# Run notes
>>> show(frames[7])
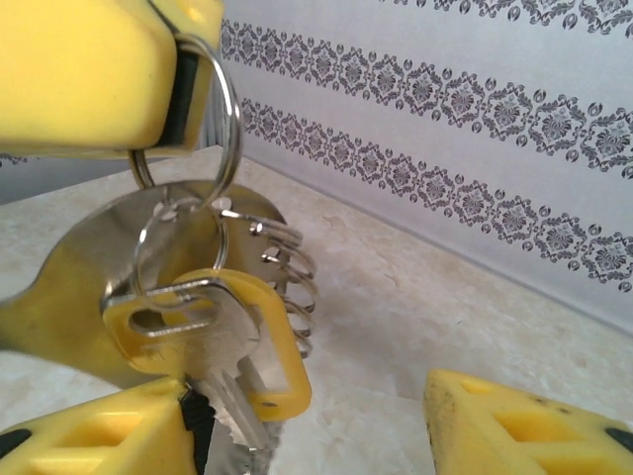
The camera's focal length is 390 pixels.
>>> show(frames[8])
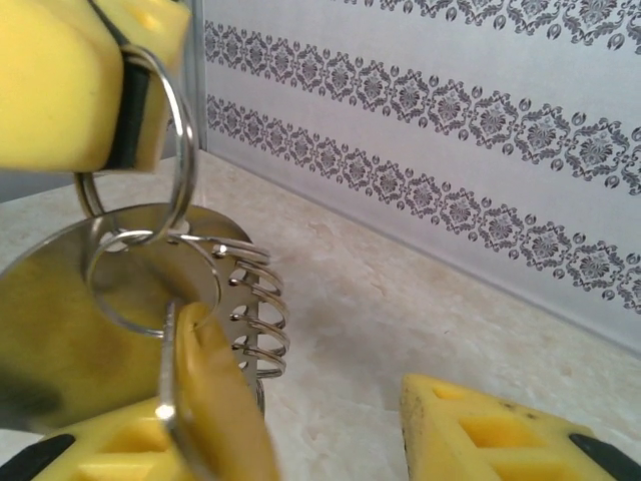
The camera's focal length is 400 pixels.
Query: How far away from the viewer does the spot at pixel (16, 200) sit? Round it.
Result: 58cm
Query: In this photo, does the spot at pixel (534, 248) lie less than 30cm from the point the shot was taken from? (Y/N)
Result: N
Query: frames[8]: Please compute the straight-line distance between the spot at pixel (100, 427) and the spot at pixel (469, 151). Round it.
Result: 55cm
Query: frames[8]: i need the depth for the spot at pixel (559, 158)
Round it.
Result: 47cm
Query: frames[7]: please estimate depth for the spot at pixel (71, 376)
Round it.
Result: 35cm
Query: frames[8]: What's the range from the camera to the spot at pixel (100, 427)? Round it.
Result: 7cm
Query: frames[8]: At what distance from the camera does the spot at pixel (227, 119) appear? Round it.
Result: 79cm
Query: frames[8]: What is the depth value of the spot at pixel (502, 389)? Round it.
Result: 40cm
